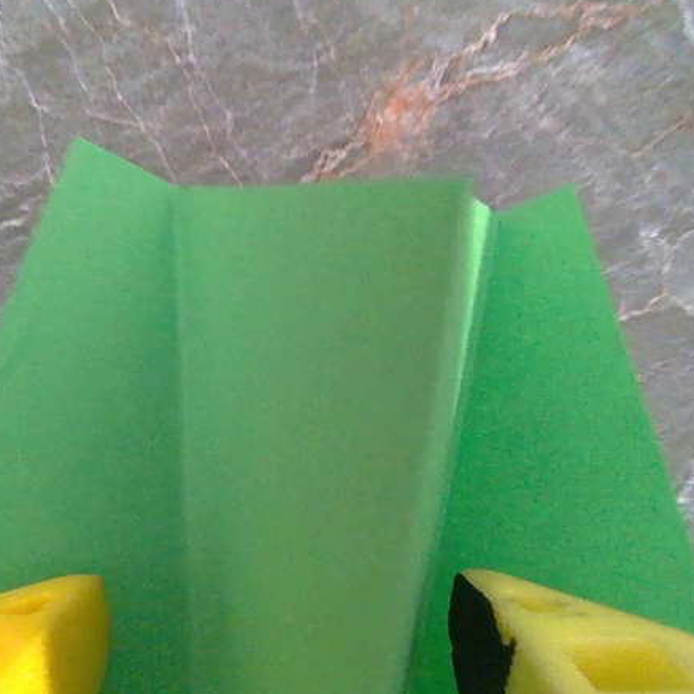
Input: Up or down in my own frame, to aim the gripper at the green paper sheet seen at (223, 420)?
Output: up
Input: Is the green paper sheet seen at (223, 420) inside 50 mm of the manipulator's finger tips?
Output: yes
